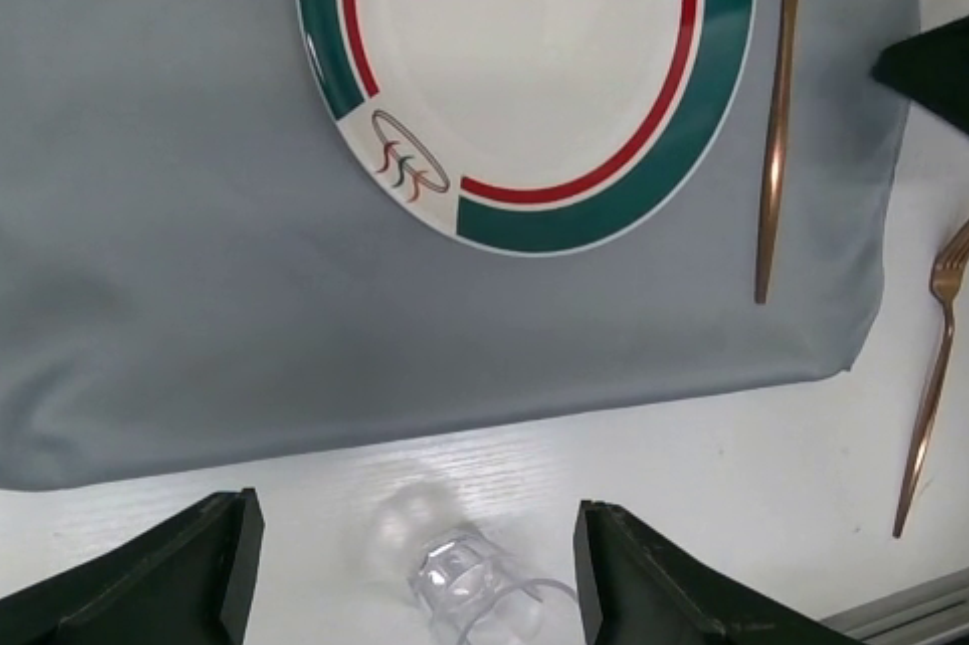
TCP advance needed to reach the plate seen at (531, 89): 231 millimeters.
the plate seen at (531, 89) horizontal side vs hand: Right.
